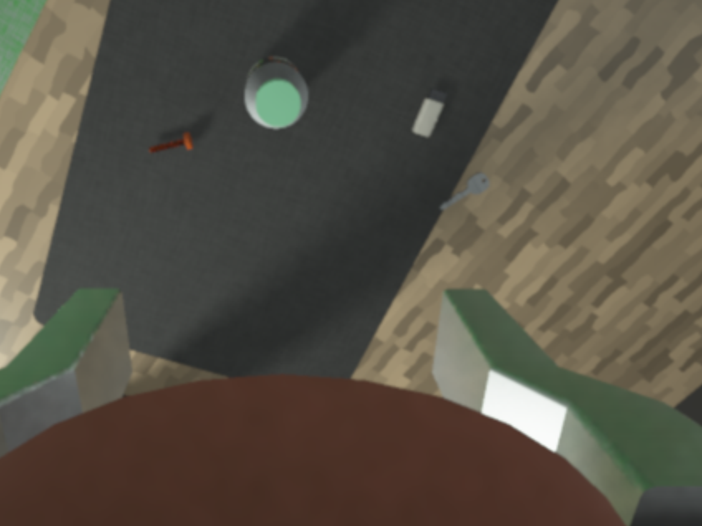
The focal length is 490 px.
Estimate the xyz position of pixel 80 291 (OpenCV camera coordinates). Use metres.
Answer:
(-0.054, 0.006, 0.091)

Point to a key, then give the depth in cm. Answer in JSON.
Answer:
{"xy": [472, 187], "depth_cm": 48.0}

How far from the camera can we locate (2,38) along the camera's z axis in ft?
3.10

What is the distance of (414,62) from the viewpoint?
0.42m

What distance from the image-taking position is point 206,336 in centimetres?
51.2

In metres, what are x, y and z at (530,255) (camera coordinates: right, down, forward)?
(0.182, -0.010, 0.532)

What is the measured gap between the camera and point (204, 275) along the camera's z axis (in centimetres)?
47.8

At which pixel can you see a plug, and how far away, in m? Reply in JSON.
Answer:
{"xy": [429, 113], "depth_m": 0.433}

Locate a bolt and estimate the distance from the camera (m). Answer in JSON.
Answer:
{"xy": [173, 144], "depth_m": 0.403}

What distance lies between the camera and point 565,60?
0.44 m

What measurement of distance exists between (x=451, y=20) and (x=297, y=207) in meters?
0.21

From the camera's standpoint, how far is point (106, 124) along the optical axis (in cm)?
39.4

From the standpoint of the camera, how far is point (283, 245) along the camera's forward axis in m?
0.48

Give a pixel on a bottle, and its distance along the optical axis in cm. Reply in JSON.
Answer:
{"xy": [275, 91], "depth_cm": 30.4}

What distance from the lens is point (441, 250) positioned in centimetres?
51.2
